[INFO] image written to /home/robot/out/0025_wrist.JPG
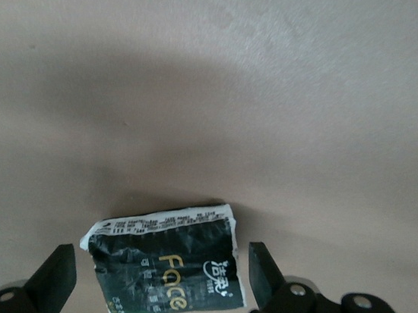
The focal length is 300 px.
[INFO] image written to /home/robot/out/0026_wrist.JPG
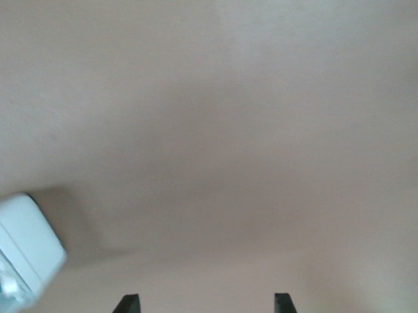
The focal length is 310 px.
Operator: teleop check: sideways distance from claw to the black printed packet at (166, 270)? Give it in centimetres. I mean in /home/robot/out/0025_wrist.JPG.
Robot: 0.3 to the right
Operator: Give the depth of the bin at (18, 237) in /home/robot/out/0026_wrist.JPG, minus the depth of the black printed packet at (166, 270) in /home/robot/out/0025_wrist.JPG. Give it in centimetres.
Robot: 33.3
